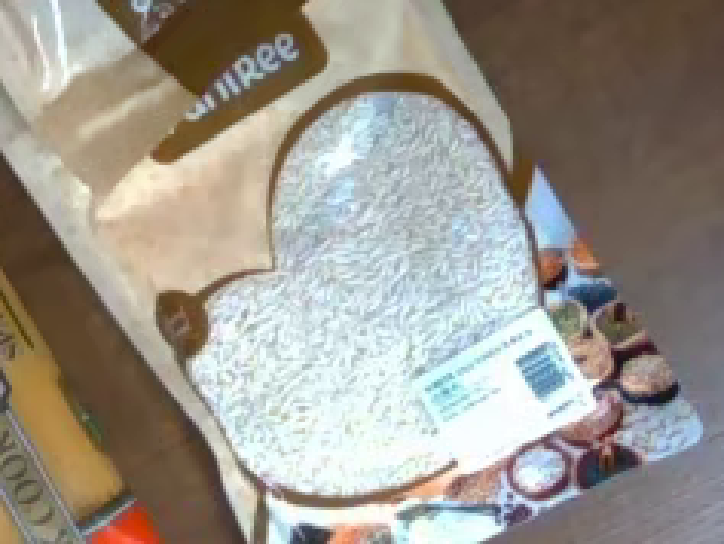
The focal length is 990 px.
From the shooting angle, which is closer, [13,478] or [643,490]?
[13,478]

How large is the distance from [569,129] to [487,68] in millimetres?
35

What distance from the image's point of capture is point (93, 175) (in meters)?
0.332

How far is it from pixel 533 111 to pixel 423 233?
0.060m

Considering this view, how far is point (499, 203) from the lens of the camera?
33.9cm

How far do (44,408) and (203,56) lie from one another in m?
0.134

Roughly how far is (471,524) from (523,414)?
4.3 cm

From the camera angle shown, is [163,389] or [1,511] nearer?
[1,511]

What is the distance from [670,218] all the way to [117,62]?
19.5 centimetres

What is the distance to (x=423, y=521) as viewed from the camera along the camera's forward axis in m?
0.341

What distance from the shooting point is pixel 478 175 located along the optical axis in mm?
340

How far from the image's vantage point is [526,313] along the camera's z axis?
33.6cm

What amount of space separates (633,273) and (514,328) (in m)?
0.051

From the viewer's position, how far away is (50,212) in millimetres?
339

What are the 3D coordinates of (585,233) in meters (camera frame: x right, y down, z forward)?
(0.076, -0.013, 0.354)

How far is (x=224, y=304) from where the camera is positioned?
0.333m

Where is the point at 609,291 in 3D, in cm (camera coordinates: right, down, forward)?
(8.1, 0.7, 34.2)

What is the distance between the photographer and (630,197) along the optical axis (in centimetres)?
35.3

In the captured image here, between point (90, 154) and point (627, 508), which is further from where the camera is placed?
point (627, 508)

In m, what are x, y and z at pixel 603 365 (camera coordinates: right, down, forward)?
(0.078, 0.031, 0.339)

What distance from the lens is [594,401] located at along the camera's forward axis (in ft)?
1.109
